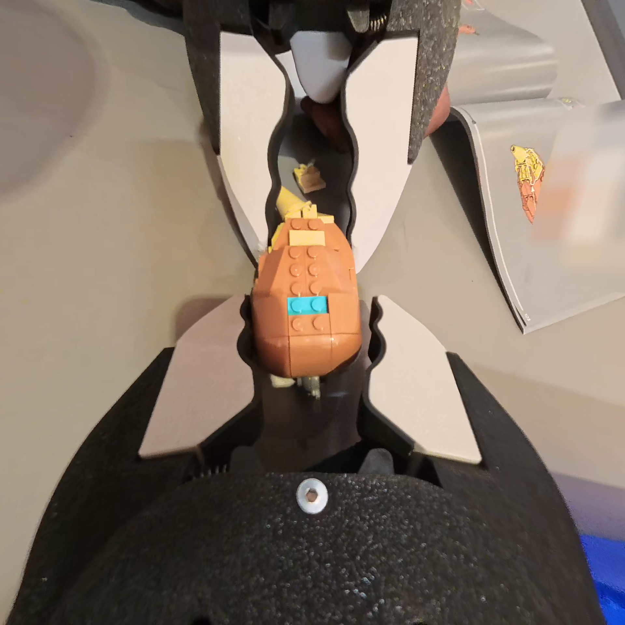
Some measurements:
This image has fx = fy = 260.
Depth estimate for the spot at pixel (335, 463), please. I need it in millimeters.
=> approx. 137 mm
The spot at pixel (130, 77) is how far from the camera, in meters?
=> approx. 0.17 m
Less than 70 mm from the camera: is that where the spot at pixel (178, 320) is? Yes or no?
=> no
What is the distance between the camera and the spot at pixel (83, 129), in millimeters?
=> approx. 154 mm
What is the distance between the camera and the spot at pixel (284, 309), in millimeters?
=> approx. 104 mm
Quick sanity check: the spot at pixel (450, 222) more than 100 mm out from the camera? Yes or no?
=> yes
